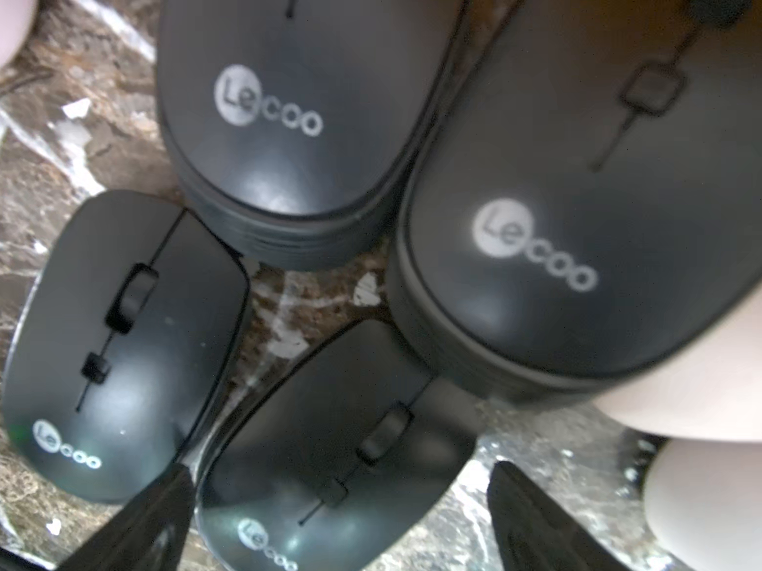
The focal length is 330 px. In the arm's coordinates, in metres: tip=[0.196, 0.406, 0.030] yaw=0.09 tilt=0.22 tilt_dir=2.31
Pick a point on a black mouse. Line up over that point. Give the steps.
Black mouse: pixel (133, 317)
Going straight down, the gripper lands at: (344, 480)
Gap right in the image ≈ -0.054 m
Gap up in the image ≈ 0.046 m
Image right, in the arm's axes = (cos(yaw), sin(yaw)) = (cos(0.09), sin(0.09)) = (0.996, 0.090)
Image up, in the arm's axes = (-sin(yaw), cos(yaw)) = (-0.090, 0.996)
Move = gap right · image right + gap up · image up = -0.054 · (0.996, 0.090) + 0.046 · (-0.090, 0.996) = (-0.058, 0.041) m
Goal = tip + move = (0.196, 0.406) + (-0.058, 0.041) = (0.138, 0.447) m
Distance to move = √((-0.058)² + 0.041²) = 0.071 m
Lined up before the move (within 0.02 m)? 0.071 ≥ 0.02, so no
